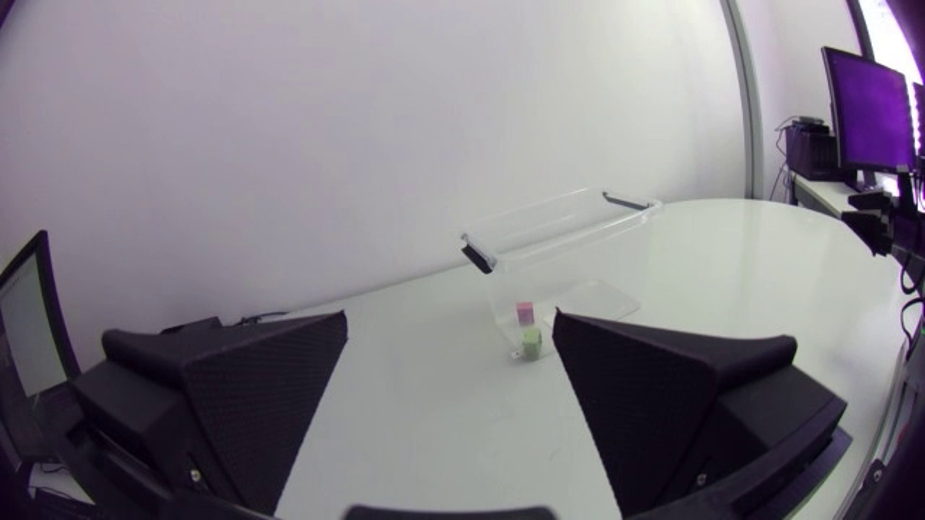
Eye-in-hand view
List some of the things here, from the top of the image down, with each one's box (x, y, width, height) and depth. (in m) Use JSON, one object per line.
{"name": "clear plastic box", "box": [462, 189, 200, 168], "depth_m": 0.385}
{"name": "pink cube", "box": [516, 302, 19, 24], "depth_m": 0.400}
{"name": "green cube", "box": [522, 326, 20, 35], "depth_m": 0.423}

